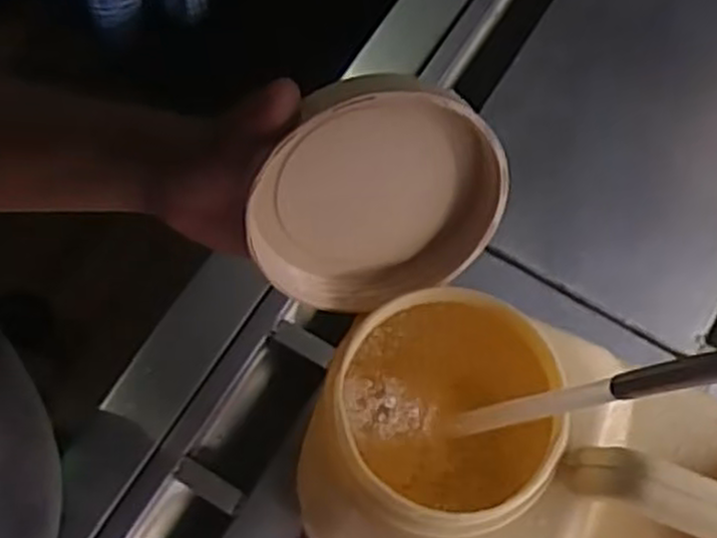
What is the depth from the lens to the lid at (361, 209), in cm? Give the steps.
Edges: (249, 194), (508, 194)
True size across the line of sight ≈ 12.5 cm
Size in the image = 508 − 249 = 259 px
Focal length ≈ 790 px
Depth = focal length × true size / size in the image = 790 × 12.5 / 259 = 38.1 cm
